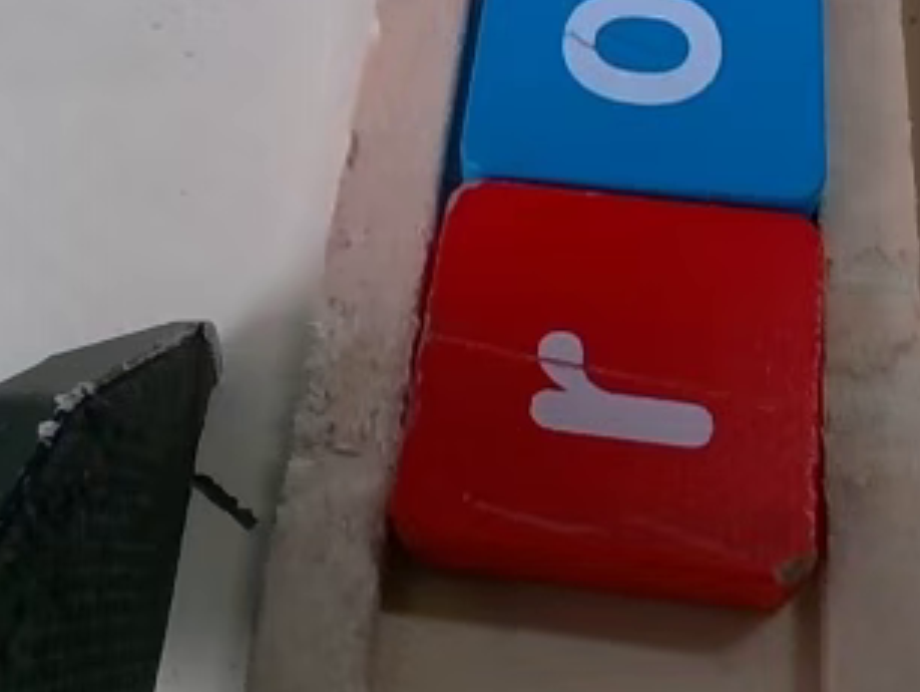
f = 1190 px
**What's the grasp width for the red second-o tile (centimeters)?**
3 centimetres

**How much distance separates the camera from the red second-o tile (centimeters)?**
9 centimetres

